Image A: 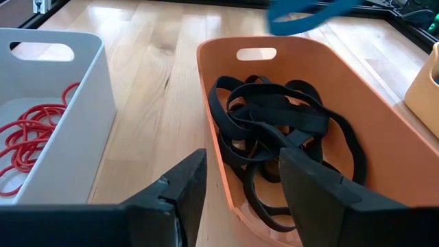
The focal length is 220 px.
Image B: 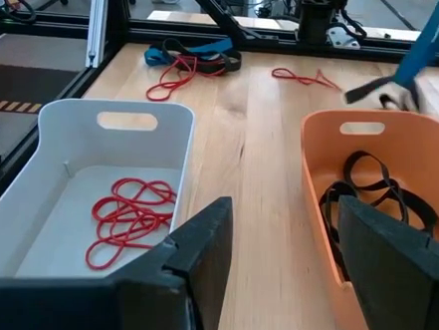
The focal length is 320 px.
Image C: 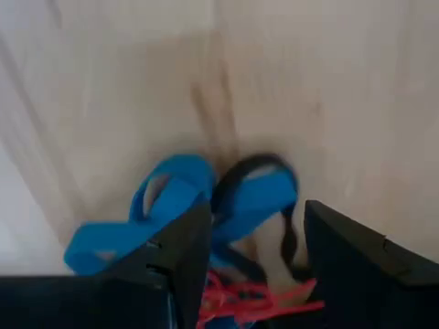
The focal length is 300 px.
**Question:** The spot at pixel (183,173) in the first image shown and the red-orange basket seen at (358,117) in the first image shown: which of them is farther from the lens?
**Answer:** The red-orange basket seen at (358,117) in the first image shown.

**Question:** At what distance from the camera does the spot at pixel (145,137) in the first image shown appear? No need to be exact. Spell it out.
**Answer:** Twenty-three centimetres.

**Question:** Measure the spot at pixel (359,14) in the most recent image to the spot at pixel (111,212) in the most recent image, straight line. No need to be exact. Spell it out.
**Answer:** Seventeen centimetres.

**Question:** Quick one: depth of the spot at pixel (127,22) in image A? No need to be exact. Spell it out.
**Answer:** Forty-one centimetres.

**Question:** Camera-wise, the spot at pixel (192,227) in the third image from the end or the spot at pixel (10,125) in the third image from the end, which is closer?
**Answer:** The spot at pixel (192,227) in the third image from the end.

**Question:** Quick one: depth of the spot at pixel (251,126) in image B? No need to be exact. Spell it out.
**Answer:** Forty-two centimetres.

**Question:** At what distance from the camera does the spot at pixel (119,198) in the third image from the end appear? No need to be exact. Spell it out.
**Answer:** Nineteen centimetres.

